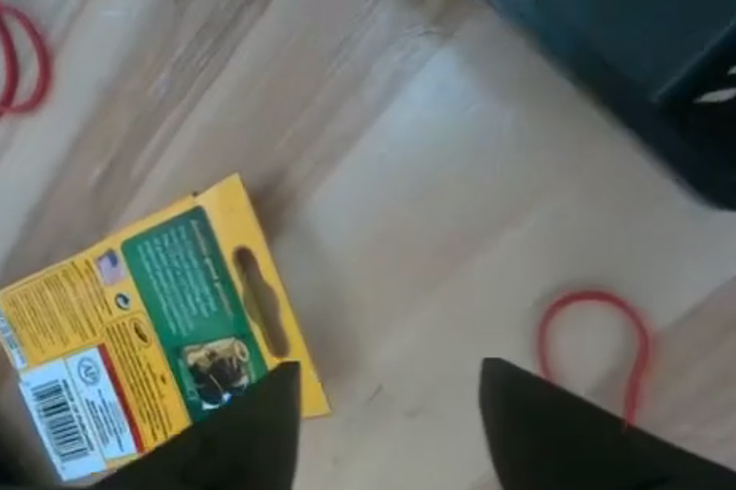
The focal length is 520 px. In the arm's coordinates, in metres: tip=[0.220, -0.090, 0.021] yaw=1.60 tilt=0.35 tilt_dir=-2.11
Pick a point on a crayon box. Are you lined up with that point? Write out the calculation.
Crayon box: pixel (147, 345)
Where the gripper would land: (426, 339)
Gap right in the image ≈ -0.085 m
Gap up in the image ≈ -0.006 m
Image right, in the arm's axes = (cos(yaw), sin(yaw)) = (cos(1.60), sin(1.60)) = (-0.029, 1.000)
Image up, in the arm's axes = (-sin(yaw), cos(yaw)) = (-1.000, -0.029)
Move = gap right × image right + gap up × image up = -0.085 × (-0.029, 1.000) + (-0.006) × (-1.000, -0.029) = (0.008, -0.085) m
Target = tip + move = (0.220, -0.090) + (0.008, -0.085) = (0.228, -0.175) m
Distance to move = √(0.008² + (-0.085)²) = 0.085 m
Lined up (within 0.02 m)? 0.085 ≥ 0.02, so no
